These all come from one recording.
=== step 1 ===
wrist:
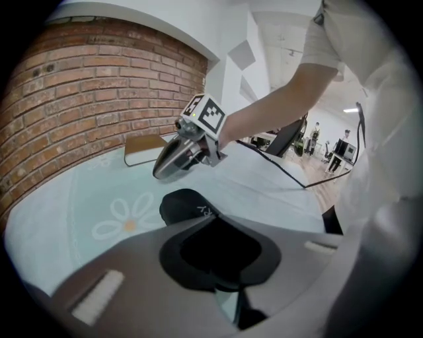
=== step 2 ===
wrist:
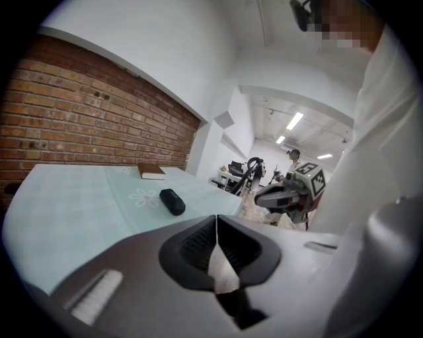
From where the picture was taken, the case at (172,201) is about thirty-seven centimetres away.
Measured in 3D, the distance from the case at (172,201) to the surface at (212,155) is one hundred twenty centimetres.
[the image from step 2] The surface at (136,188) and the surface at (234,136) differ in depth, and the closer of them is the surface at (136,188).
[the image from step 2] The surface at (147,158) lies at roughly eighty-two centimetres from the camera.
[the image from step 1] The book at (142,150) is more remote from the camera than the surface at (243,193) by five centimetres.
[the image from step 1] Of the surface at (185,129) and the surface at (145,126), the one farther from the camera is the surface at (145,126).
